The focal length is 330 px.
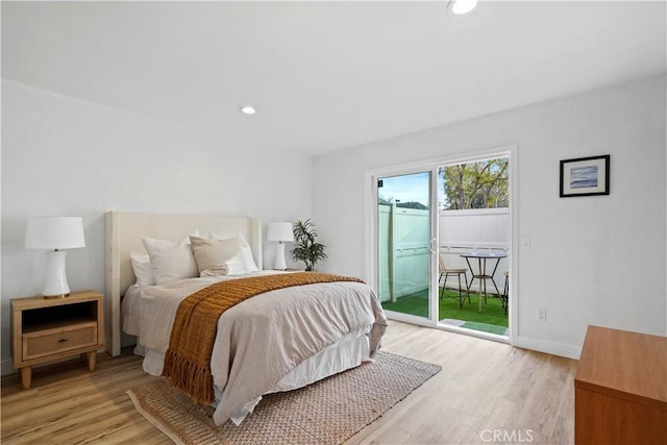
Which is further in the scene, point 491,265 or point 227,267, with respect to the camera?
point 491,265

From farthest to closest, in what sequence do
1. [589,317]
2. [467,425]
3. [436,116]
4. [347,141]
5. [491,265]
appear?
[491,265]
[347,141]
[436,116]
[589,317]
[467,425]

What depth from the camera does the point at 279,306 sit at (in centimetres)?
216

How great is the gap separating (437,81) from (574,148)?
56.1 inches

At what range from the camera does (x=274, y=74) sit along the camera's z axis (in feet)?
8.41

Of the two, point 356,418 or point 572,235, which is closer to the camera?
point 356,418

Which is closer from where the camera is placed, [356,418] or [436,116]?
[356,418]

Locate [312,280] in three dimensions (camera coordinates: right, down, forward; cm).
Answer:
(-18, 48, 273)

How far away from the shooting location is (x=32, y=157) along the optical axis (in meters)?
2.76

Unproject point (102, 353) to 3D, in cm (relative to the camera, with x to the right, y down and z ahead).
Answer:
(-216, 123, 309)

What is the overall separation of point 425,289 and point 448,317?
2.35ft

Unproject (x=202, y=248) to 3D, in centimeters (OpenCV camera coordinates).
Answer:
(-131, 26, 331)

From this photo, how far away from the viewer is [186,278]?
125 inches

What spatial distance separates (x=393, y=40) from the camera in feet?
6.89

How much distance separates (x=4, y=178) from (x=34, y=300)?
101 centimetres

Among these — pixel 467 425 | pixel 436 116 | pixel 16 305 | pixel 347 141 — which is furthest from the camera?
pixel 347 141

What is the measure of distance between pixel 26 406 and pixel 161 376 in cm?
78

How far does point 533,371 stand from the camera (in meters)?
2.68

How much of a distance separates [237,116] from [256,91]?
72cm

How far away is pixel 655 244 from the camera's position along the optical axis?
259 centimetres

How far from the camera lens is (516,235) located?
3275 mm

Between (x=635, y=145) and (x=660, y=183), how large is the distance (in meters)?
0.35

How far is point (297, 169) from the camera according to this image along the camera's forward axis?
5.10 m
